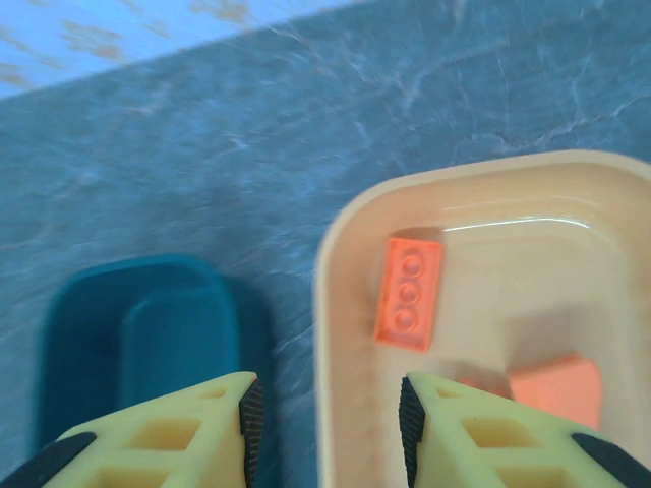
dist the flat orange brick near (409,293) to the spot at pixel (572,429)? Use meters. 0.171 meters
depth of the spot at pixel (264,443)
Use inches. 9.9 inches
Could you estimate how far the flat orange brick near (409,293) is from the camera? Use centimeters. 23.5 centimeters
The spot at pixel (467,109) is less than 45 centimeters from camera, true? yep
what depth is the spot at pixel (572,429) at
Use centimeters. 6.4 centimeters
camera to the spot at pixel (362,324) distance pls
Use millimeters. 247 millimeters
